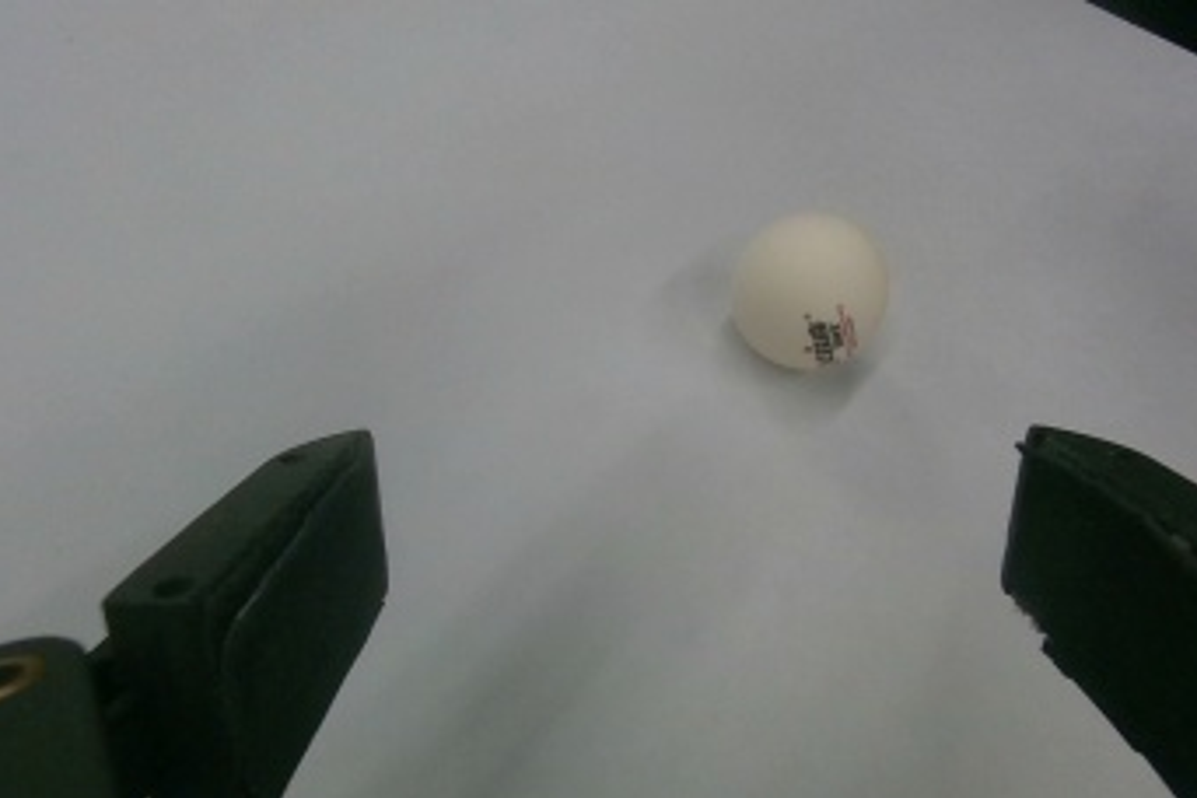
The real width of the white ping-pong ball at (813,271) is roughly 1.5 inches.
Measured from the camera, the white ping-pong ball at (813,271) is 7.1 inches away.
